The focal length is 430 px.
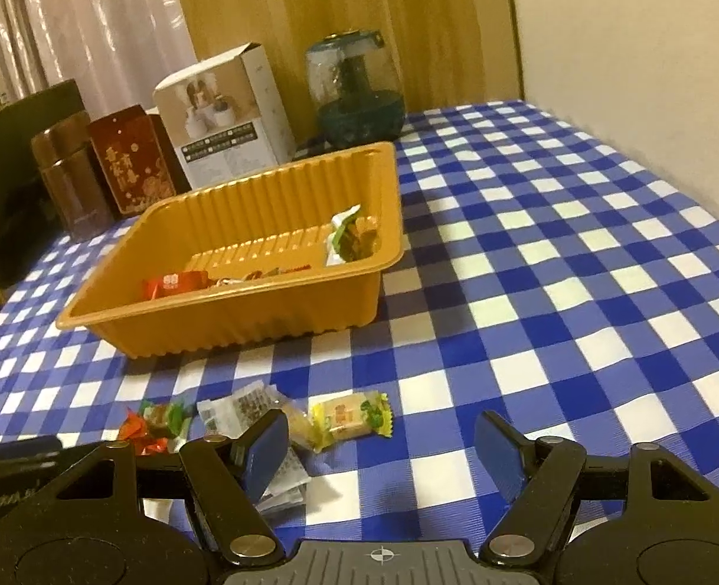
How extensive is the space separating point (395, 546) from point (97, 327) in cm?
31.4

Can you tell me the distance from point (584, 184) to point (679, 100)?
136 millimetres

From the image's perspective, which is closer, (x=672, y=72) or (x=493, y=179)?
(x=672, y=72)

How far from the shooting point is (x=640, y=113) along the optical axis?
378 mm

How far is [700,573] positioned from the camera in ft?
0.124

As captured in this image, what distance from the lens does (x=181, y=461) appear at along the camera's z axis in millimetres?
83

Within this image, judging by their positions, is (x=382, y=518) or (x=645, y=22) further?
(x=645, y=22)

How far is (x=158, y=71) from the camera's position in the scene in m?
1.311

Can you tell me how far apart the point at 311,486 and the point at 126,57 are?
63.07 inches

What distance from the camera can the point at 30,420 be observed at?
0.296m

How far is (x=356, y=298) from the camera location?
27.5 centimetres

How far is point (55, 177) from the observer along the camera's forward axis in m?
0.546

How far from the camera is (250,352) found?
0.305m

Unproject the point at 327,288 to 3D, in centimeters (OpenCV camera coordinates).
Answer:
(-1.9, -0.3, 26.6)

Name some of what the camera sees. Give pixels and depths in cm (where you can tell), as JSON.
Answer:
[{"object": "clear packet", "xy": [246, 411]}, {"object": "yellow-green candy", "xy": [350, 418], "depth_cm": 22.3}]

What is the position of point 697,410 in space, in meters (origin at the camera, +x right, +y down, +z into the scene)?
(0.177, 0.060, 0.176)

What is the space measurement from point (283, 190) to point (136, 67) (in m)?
1.315

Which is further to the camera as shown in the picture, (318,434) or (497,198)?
(497,198)
